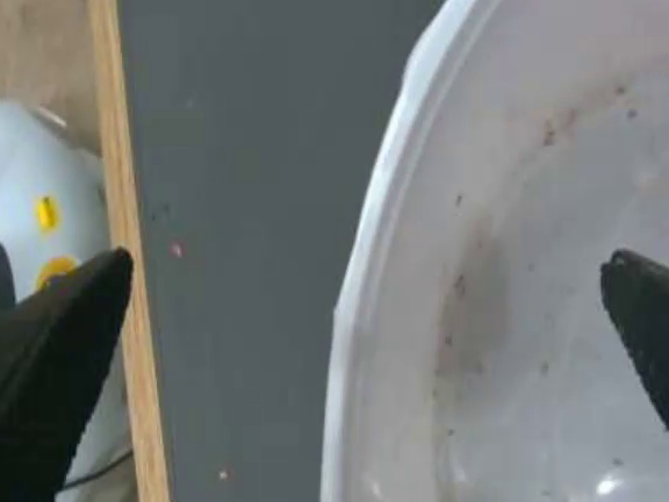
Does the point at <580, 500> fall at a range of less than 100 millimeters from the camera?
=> no
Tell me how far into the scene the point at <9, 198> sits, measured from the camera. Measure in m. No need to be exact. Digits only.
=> 0.81
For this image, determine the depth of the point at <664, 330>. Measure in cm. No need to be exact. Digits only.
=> 10
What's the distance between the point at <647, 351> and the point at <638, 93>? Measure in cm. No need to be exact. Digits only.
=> 11
